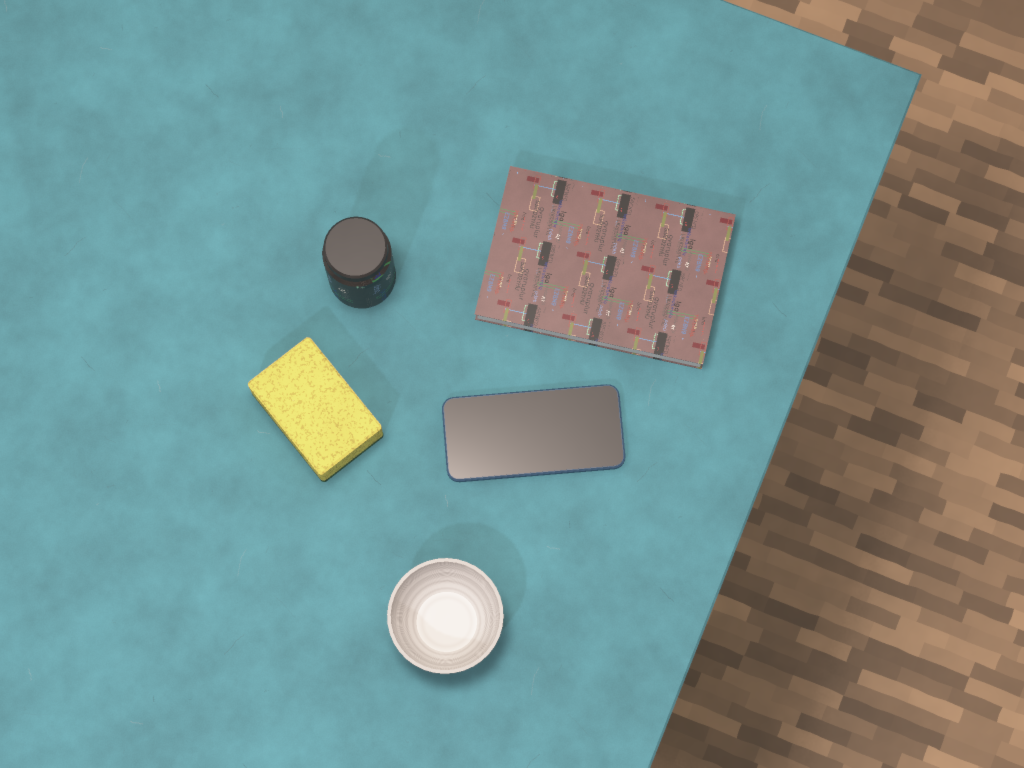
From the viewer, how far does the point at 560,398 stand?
2.40 meters

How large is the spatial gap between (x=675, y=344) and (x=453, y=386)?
203 millimetres

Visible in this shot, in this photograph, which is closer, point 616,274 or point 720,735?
point 616,274

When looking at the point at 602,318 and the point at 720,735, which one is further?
the point at 720,735

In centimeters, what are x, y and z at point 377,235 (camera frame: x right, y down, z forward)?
(-11.8, -13.0, 234.5)

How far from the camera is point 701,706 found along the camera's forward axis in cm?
315.9

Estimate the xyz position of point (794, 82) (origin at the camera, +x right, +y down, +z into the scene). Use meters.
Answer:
(0.261, -0.279, 2.479)

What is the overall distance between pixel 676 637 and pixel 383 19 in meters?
0.64

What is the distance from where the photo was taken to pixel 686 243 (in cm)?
242.5

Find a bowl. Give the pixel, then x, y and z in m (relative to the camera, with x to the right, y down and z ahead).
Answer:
[445,615], at (-0.059, 0.204, 2.364)

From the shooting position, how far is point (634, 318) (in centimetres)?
240.9

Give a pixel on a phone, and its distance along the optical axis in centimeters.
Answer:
[533, 433], 239.7 centimeters

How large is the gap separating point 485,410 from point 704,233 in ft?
0.84

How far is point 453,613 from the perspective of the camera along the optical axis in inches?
93.07

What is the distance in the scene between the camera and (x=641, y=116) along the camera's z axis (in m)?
2.47

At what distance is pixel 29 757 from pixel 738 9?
93.7cm

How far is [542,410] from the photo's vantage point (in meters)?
2.40

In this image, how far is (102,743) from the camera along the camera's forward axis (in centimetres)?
234.5

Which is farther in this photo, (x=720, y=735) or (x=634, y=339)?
(x=720, y=735)
